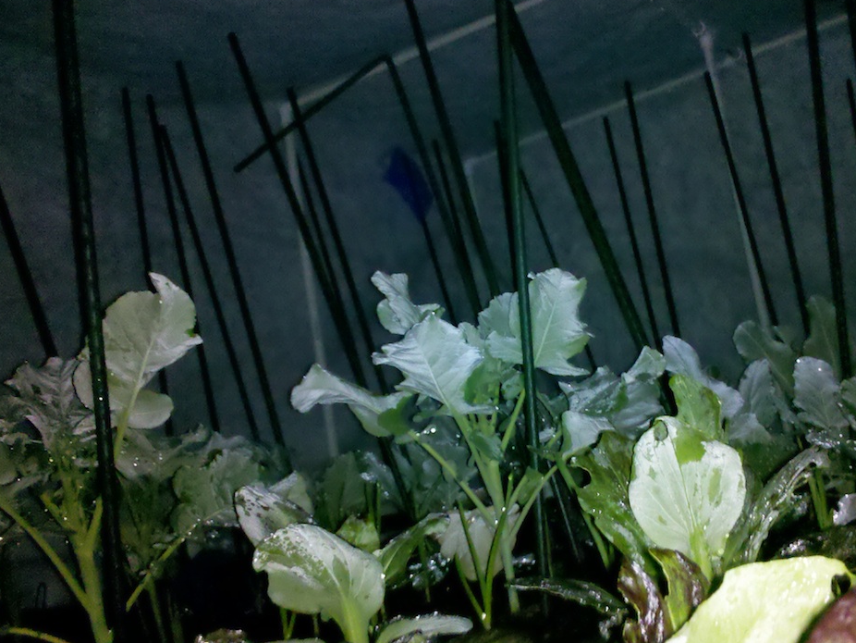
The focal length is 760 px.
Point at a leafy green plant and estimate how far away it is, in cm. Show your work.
Pixel: (488, 413)
Edge pixels: (405, 277), (514, 610)
Size in pixels = sqrt((514 - 405)^2 + (610 - 277)^2) = 350 px
Physical size: about 21.7 cm
Depth = focal length * physical size / size in pixels = 760 * 21.7 / 350 = 47.1 cm
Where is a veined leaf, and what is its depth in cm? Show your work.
Pixel: (686, 490)
Edge pixels: (661, 416), (712, 576)
Size in pixels = sqrt((712 - 661)^2 + (576 - 416)^2) = 168 px
Physical size: about 8.4 cm
Depth = focal length * physical size / size in pixels = 760 * 8.4 / 168 = 38.0 cm
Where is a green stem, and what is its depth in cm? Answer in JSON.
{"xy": [98, 614], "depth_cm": 44.3}
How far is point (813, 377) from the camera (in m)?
0.572
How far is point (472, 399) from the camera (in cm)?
45.4
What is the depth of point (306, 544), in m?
0.387
